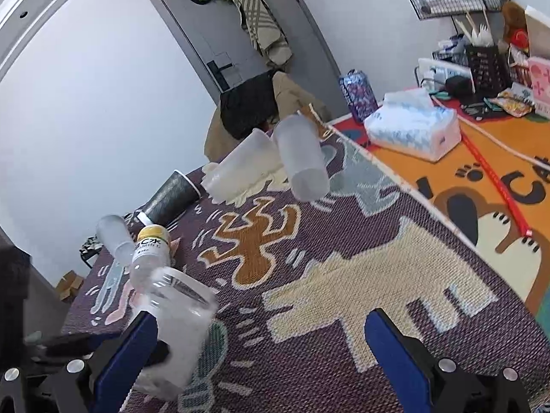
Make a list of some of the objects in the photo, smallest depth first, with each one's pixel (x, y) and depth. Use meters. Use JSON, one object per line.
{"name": "white tissue pack", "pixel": [409, 122], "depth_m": 0.304}
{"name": "bottle with yellow cap", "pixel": [152, 252], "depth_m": 0.368}
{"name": "translucent plastic cup", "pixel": [296, 137], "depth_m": 0.411}
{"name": "purple patterned can", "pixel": [356, 88], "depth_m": 0.449}
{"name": "translucent plastic cup", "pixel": [257, 156], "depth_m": 0.494}
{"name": "translucent plastic cup", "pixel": [112, 231], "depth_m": 0.543}
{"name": "black cup", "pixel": [178, 193], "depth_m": 0.546}
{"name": "cardboard box", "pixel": [67, 288], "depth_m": 2.271}

